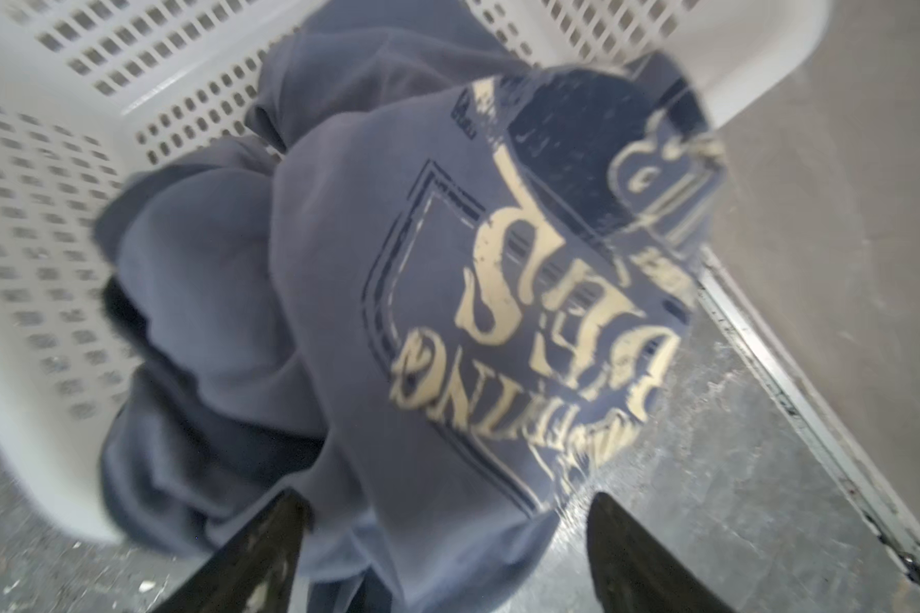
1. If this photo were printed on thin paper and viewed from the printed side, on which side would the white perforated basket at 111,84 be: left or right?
Left
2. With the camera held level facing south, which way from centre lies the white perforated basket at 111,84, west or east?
East
